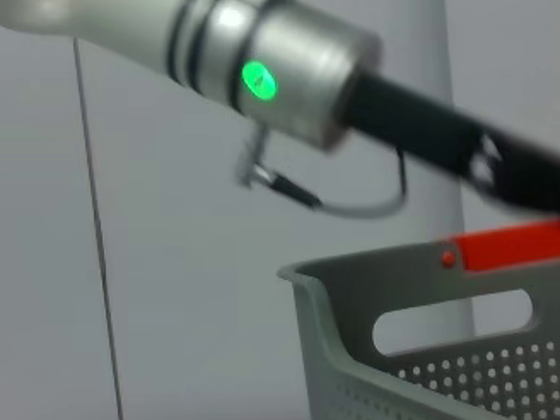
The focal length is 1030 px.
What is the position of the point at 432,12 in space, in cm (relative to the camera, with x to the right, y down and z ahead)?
(13.9, -18.1, 96.3)

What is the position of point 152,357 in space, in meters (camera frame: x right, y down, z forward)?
(-0.109, 0.127, 0.884)

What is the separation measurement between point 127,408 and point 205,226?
6.69 inches

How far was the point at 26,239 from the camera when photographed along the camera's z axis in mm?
834

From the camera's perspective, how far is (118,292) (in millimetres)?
869

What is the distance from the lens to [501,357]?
0.643 m

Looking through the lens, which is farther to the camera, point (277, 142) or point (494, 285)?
point (277, 142)

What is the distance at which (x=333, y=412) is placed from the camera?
523 millimetres

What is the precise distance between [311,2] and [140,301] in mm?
303

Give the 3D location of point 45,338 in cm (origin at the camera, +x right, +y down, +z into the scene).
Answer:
(-19.4, 10.7, 84.5)

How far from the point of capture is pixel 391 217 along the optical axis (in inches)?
38.13

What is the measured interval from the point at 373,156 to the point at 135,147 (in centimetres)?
22.5

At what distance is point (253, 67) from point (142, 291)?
1.338ft

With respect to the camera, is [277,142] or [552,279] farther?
[277,142]

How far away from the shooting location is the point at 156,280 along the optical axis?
882mm

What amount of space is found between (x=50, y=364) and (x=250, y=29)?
440mm

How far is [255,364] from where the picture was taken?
922 millimetres

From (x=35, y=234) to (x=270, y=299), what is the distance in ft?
0.722

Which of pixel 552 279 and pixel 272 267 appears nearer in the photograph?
pixel 552 279

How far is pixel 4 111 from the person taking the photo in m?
0.819

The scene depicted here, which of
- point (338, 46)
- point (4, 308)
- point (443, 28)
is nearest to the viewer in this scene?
point (338, 46)

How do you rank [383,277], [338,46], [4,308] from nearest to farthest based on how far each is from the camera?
[338,46] → [383,277] → [4,308]

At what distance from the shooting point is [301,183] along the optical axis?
0.930 m
